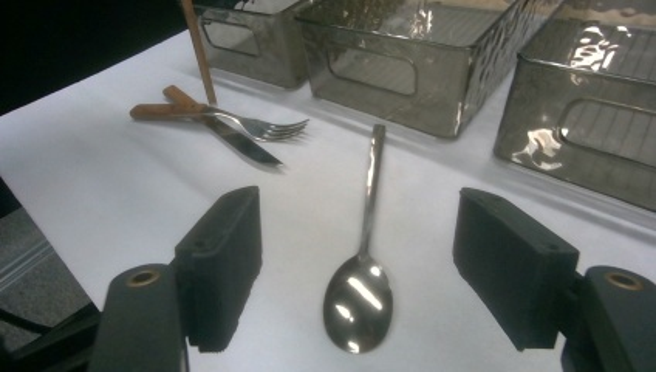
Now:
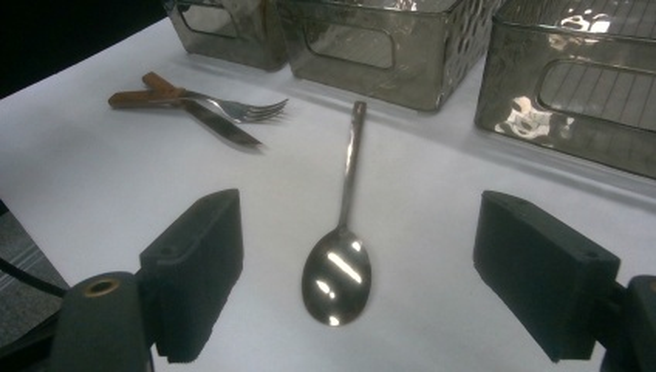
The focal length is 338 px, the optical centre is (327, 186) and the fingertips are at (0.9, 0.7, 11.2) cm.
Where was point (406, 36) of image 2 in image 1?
[429, 66]
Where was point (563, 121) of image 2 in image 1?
[582, 155]
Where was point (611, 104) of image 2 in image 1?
[630, 140]
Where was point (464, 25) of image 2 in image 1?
[486, 57]
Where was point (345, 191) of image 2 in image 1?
[366, 216]
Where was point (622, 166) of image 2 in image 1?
[643, 204]
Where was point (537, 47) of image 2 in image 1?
[561, 84]
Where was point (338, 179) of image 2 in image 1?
[358, 203]
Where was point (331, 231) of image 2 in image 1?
[352, 257]
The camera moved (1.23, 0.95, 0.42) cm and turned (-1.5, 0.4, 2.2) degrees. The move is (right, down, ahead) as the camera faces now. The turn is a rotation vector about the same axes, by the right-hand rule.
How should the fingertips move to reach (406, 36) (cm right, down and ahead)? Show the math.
Same point in image 1: (429, 66)
Lens distortion: small
Corrected for the turn = (429, 66) rotated by (1.5, -0.4, -2.2) degrees = (423, 52)
Parallax in x = 423 - 406 = 17 px
Pixels from centre = 423 - 327 = 96 px
Depth = (focal length * move right - pixels from centre * move ahead) / parallax = (338 * 1.23 - 96 * 0.42) / 17 = (415.74 - 40.32) / 17 = 375.42 / 17 = 22.1 cm
Right of the camera = (x - centre x) * depth / focal length = (406 - 327) * 22.1 / 338 = 5.2 cm
Down from the camera = (y - centre y) * depth / focal length = (36 - 186) * 22.1 / 338 = -9.8 cm
Offset = (right, down, depth) - fingertips = (5.2, -9.8, 22.1) - (0.9, 0.7, 11.2) = (4.3, -10.5, 10.9) cm
Is that point where the fingertips would close? no
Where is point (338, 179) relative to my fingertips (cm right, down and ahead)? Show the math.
Same point in image 1: (358, 203)
Lens distortion: small
Corrected for the turn = (358, 203) rotated by (1.5, -0.4, -2.2) degrees = (356, 193)
Parallax in x = 356 - 338 = 18 px
Pixels from centre = 356 - 327 = 29 px
Depth = (focal length * move right - pixels from centre * move ahead) / parallax = (338 * 1.23 - 29 * 0.42) / 18 = (415.74 - 12.18) / 18 = 403.56 / 18 = 22.4 cm
Right of the camera = (x - centre x) * depth / focal length = (338 - 327) * 22.4 / 338 = 0.7 cm
Down from the camera = (y - centre y) * depth / focal length = (179 - 186) * 22.4 / 338 = -0.5 cm
Offset = (right, down, depth) - fingertips = (0.7, -0.5, 22.4) - (0.9, 0.7, 11.2) = (-0.2, -1.2, 11.2) cm
Is that point where the fingertips would close? no
